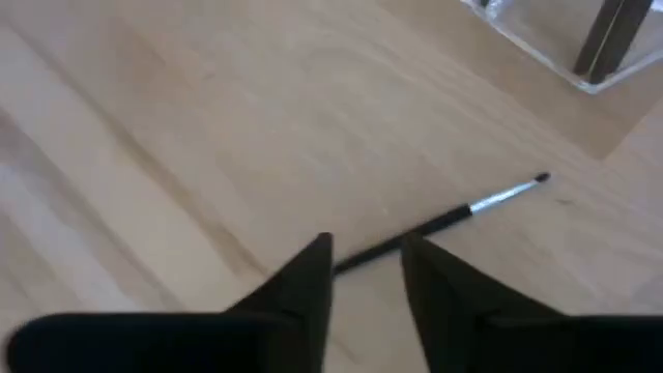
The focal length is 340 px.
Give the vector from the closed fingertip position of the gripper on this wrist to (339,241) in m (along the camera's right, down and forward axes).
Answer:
(-0.007, 0.008, 0.059)

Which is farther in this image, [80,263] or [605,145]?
[80,263]

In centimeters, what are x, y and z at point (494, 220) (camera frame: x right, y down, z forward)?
(7.4, 1.5, 15.4)

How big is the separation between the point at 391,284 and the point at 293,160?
0.079 m

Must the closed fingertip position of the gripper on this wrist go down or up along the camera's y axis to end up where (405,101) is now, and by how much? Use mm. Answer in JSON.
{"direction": "up", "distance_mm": 61}

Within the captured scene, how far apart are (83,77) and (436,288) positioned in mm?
243

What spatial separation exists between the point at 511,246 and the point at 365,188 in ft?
0.235

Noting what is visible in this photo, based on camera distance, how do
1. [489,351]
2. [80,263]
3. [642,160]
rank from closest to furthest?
[489,351], [642,160], [80,263]

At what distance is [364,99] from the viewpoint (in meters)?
0.170

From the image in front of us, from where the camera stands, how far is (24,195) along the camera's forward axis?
214 mm

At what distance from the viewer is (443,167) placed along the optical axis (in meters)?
0.160

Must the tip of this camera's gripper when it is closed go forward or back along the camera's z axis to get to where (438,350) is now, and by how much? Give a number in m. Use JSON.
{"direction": "back", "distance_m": 0.033}

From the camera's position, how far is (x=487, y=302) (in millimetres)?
62

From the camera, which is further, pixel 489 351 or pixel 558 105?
pixel 558 105

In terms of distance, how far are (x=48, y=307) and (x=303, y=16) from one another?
0.230m

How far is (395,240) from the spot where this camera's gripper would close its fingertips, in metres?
0.056

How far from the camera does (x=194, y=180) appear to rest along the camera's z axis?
188 mm

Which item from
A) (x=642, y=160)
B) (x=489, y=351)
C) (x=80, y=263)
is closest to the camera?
(x=489, y=351)

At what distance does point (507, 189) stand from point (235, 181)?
13.6cm

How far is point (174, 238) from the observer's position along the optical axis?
0.189 m

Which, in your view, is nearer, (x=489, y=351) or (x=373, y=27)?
(x=489, y=351)

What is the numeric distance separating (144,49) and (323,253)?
0.189m

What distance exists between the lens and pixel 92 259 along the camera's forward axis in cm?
20.0

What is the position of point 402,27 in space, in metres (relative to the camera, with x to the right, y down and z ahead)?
(0.035, -0.081, 0.168)

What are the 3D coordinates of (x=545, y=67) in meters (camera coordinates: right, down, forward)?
(0.097, -0.055, 0.153)

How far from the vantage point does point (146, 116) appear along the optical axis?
197 millimetres

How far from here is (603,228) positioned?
14.4cm
